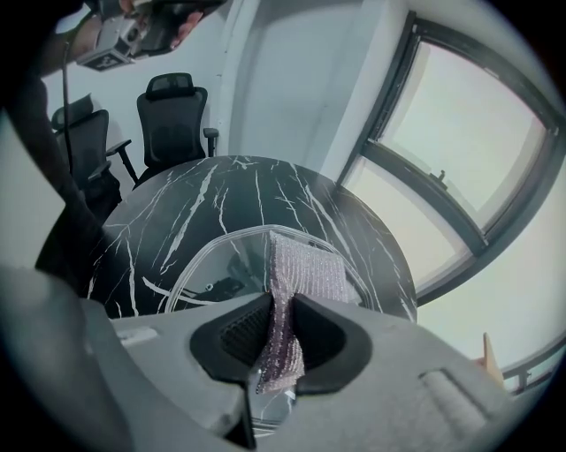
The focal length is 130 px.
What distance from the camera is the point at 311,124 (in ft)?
1.624

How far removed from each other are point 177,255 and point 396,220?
98.3 cm

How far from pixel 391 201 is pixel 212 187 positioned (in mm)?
884

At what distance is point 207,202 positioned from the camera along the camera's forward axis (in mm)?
274

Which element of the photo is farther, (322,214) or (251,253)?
(322,214)

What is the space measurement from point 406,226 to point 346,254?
0.694m

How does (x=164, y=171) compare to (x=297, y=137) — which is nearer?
(x=164, y=171)

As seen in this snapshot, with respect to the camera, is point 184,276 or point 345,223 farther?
point 345,223

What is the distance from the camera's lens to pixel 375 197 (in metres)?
0.719

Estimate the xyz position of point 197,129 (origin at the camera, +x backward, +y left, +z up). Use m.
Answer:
(-0.763, 0.656, 0.732)

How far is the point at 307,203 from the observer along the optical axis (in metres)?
0.367

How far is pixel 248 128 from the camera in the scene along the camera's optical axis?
800 millimetres

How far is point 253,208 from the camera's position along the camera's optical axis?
0.972 ft

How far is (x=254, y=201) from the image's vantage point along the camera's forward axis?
12.39 inches

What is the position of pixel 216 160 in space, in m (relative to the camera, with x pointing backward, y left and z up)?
(-0.434, 0.256, 0.247)

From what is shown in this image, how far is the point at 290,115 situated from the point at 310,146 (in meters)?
0.211

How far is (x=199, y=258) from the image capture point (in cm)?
18.6

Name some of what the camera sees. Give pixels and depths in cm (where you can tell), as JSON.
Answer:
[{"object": "round clear glass pot lid", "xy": [207, 266]}, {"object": "black marbled tabletop", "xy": [222, 194], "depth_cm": 30.6}, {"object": "silvery mesh scrubbing cloth", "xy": [304, 266]}]
